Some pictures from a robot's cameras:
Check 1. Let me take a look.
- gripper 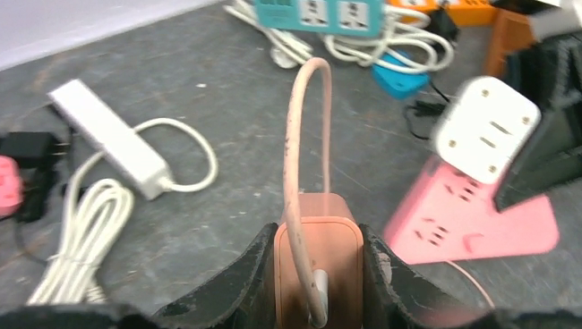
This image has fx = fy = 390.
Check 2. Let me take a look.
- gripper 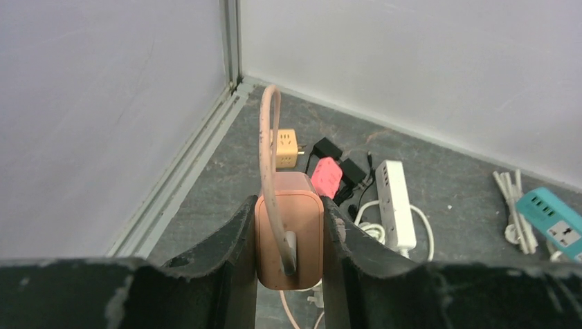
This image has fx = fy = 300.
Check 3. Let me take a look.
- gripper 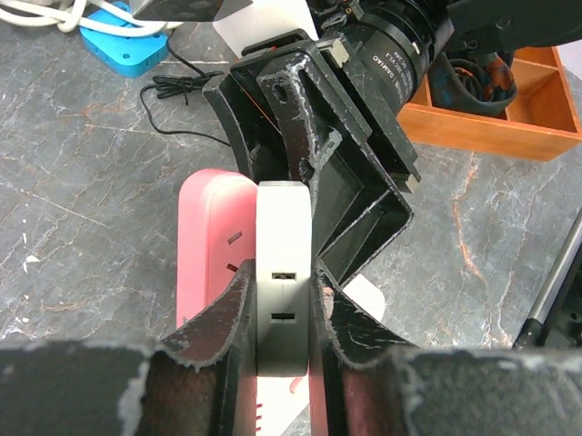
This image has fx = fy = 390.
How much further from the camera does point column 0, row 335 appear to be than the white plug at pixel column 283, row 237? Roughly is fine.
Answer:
0.14 metres
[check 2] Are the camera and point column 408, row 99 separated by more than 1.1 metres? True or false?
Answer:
false
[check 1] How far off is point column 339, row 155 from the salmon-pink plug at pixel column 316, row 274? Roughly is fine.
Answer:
0.34 metres
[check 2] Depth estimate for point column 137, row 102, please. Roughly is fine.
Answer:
0.44 metres
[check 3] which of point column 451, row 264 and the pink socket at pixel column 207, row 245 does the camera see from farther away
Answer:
point column 451, row 264
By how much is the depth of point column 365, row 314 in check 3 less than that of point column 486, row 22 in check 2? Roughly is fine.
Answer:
0.38 metres
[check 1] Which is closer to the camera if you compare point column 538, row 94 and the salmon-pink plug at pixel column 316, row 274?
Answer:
the salmon-pink plug at pixel column 316, row 274
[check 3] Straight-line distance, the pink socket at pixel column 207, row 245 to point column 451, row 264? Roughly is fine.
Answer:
0.27 metres
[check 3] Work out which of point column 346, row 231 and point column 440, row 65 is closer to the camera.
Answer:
point column 346, row 231
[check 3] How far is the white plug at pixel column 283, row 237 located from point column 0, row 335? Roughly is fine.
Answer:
0.24 metres
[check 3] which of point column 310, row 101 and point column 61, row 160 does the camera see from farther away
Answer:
point column 61, row 160
